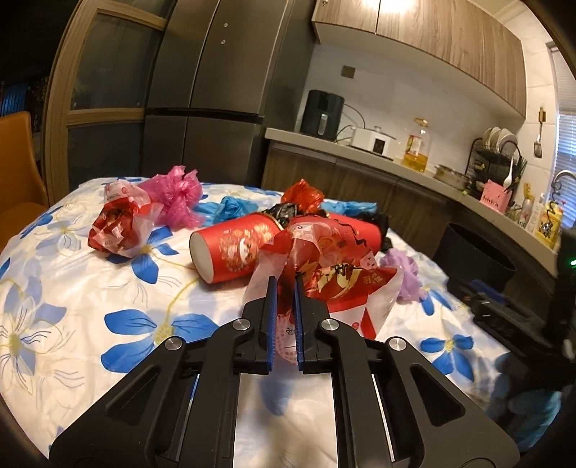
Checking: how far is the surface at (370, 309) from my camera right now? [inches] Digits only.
5.3
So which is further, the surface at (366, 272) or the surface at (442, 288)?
surface at (442, 288)
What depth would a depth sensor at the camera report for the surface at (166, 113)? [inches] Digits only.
35.0
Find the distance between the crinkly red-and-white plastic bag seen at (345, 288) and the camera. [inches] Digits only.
5.3
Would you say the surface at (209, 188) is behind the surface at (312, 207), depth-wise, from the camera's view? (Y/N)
Y
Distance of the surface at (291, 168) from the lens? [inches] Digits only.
38.8
